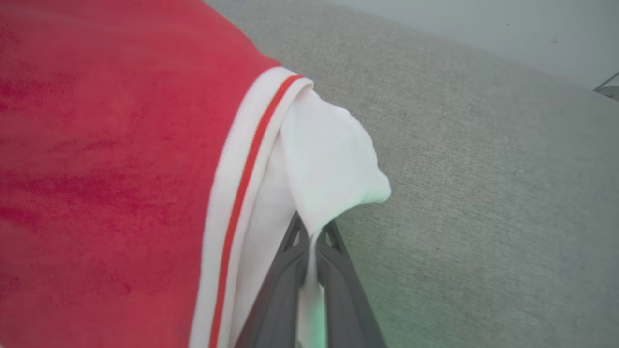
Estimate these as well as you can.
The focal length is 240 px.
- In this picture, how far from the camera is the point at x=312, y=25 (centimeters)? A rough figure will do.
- 21cm.
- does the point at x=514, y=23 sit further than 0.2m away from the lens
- Yes.
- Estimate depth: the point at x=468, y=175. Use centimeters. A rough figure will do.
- 15cm.
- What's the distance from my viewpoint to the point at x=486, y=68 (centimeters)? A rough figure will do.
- 20cm.
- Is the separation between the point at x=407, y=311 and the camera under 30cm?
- Yes.
